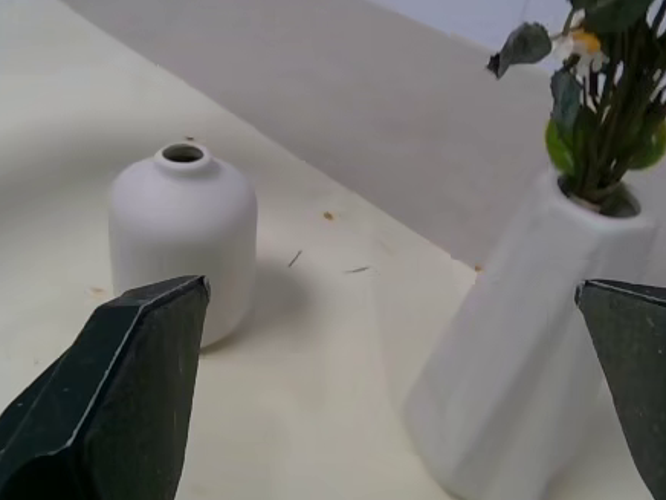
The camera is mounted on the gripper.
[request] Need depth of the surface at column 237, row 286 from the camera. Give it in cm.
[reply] roughly 30.3 centimetres
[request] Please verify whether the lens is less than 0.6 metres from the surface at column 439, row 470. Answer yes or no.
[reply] yes
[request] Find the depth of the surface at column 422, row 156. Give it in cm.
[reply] roughly 53.2 centimetres
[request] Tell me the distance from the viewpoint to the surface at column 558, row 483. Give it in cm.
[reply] roughly 28.5 centimetres
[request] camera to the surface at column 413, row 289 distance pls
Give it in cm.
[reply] roughly 38.6 centimetres
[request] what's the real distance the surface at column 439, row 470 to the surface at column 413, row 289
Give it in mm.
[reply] roughly 139 millimetres
